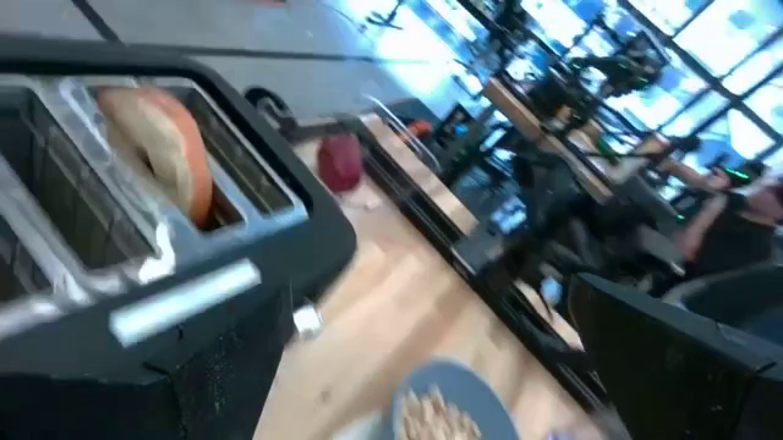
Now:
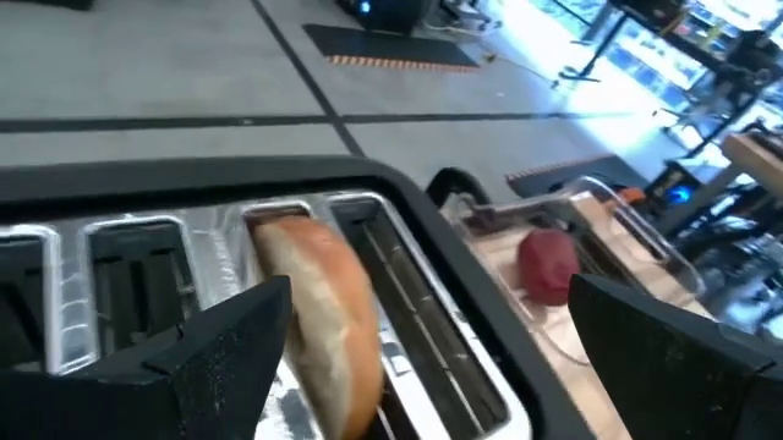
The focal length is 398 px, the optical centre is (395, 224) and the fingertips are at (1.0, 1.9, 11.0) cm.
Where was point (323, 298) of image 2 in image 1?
[166, 131]
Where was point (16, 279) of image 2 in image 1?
out of view
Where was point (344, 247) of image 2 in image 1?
[177, 105]
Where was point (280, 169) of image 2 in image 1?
[111, 55]
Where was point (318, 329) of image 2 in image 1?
[163, 149]
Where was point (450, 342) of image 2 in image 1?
[257, 175]
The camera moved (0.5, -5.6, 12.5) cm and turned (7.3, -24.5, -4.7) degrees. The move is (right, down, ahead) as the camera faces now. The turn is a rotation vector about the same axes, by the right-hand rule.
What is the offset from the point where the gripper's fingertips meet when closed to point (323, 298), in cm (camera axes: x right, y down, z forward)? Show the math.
Same point in image 1: (166, 131)
Lens distortion: small
Corrected for the turn = (166, 131) rotated by (-7.3, 24.5, 4.7) degrees = (365, 183)
Parallax in y = 183 - 298 = -115 px
Pixels from centre = 183 - 224 = -41 px
Depth = (focal length × move down - pixels from centre × move ahead) / parallax = (398 × (-5.6) - (-41) × 12.5) / (-115) = (-2228.8 - (-512.5)) / (-115) = -1716.3 / (-115) = 14.9 cm
Right of the camera = (x - centre x) × depth / focal length = (323 - 395) × 14.9 / 398 = -2.7 cm
Down from the camera = (y - centre y) × depth / focal length = (298 - 224) × 14.9 / 398 = 2.8 cm
Offset = (right, down, depth) - fingertips = (-2.7, 2.8, 14.9) - (1.0, 1.9, 11.0) = (-3.7, 0.9, 3.9) cm
Between the fingers? no
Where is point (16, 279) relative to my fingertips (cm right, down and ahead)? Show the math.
Same point in image 1: out of view, so can't triangulate
Depth ≈ 14.2 cm
Right of the camera ≈ -13.7 cm
Down from the camera ≈ 2.0 cm
Offset = (right, down, depth) - fingertips = (-13.7, 2.0, 14.2) - (1.0, 1.9, 11.0) = (-14.7, 0.1, 3.2) cm
Between the fingers? no
